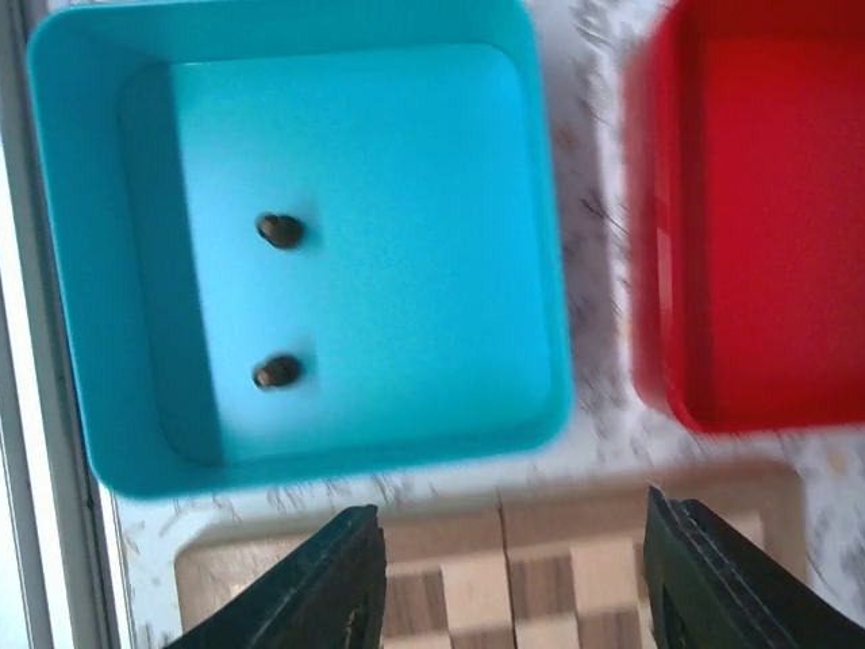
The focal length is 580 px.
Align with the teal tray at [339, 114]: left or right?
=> left
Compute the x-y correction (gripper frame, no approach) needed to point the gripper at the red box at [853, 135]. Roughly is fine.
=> 16 centimeters to the right, then 4 centimeters up
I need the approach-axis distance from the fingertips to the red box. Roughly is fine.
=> 23 centimeters
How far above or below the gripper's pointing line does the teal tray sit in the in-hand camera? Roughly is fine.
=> 5 centimeters up
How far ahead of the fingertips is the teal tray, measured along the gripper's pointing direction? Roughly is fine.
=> 21 centimeters
